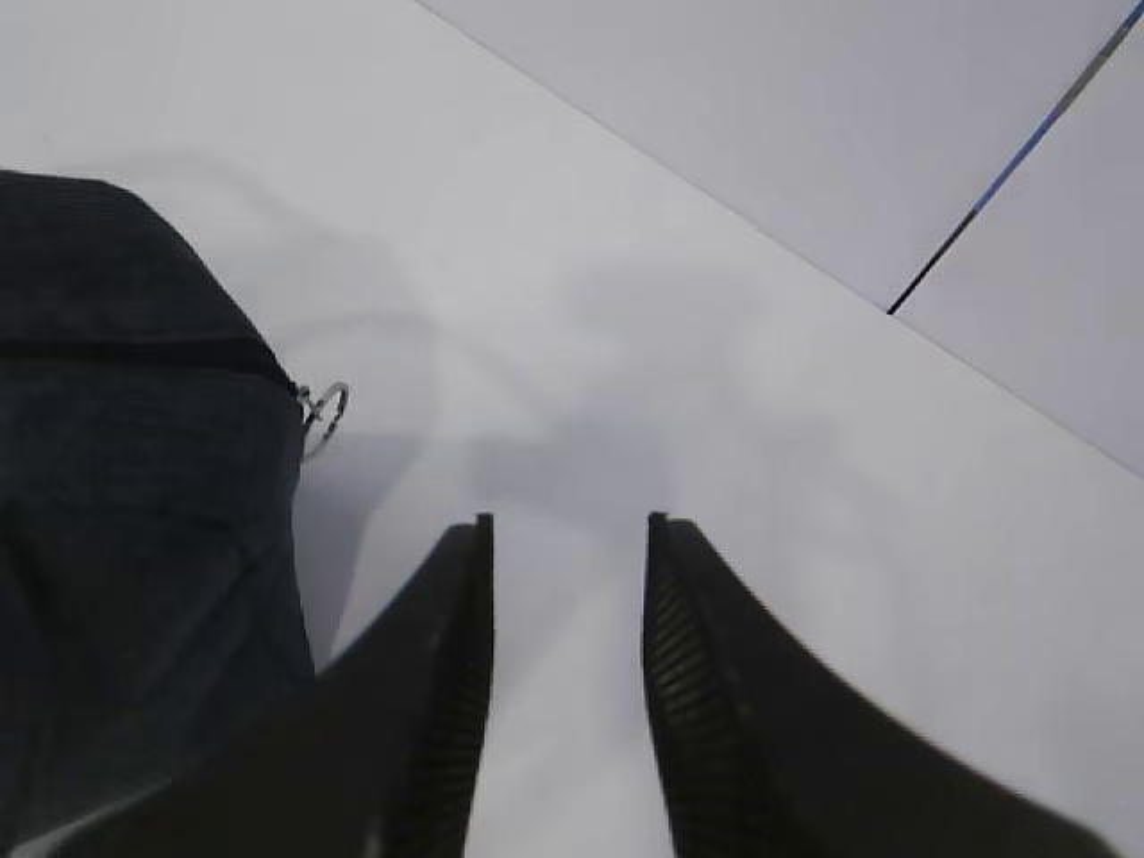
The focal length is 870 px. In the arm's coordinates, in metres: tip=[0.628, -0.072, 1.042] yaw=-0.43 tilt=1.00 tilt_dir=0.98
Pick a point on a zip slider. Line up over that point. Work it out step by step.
Zip slider: pixel (335, 394)
Spot straight below the gripper: (403, 808)
Gap right in the image ≈ -0.045 m
Gap up in the image ≈ 0.174 m
Image right, in the arm's axes = (cos(yaw), sin(yaw)) = (cos(-0.43), sin(-0.43)) = (0.909, -0.417)
Image up, in the arm's axes = (-sin(yaw), cos(yaw)) = (0.417, 0.909)
Move = gap right * image right + gap up * image up = -0.045 * (0.909, -0.417) + 0.174 * (0.417, 0.909) = (0.032, 0.177) m
Target = tip + move = (0.628, -0.072) + (0.032, 0.177) = (0.660, 0.105) m
Distance to move = sqrt(0.032^2 + 0.177^2) = 0.180 m
Lined up to begin with (within 0.02 m)? 0.180 >= 0.02, so no
